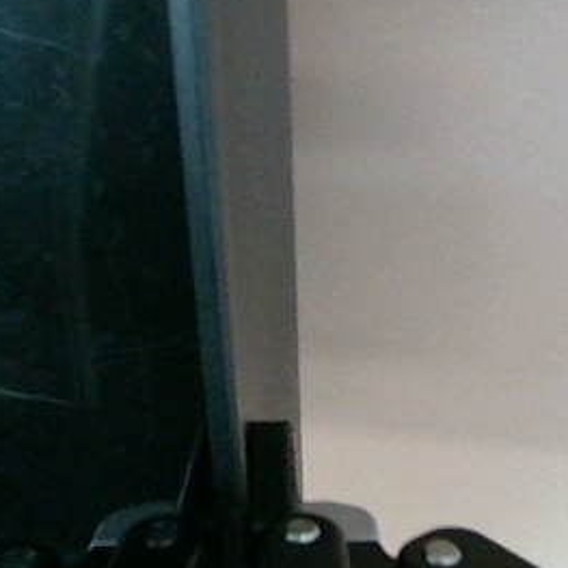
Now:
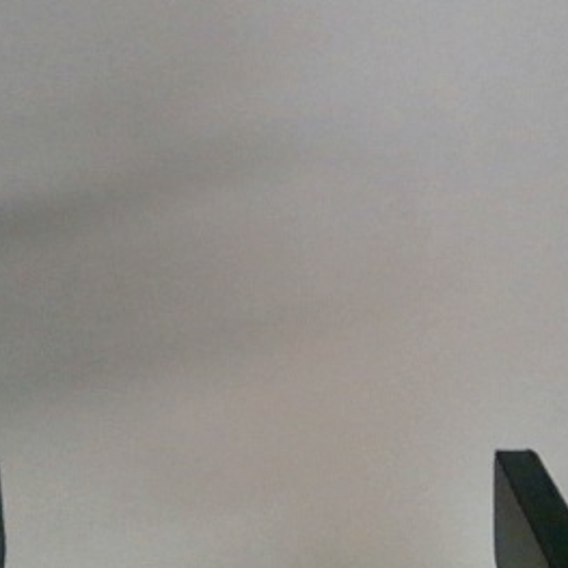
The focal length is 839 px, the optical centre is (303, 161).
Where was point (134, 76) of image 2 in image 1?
out of view
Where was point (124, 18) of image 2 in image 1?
out of view
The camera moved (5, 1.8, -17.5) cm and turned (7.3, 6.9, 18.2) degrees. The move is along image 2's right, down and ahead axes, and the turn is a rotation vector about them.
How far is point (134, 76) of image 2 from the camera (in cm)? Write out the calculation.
Same point in image 1: out of view, so can't triangulate
Depth by eye ~ 48.8 cm
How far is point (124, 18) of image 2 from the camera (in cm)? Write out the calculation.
Same point in image 1: out of view, so can't triangulate
Depth by eye ~ 47.7 cm
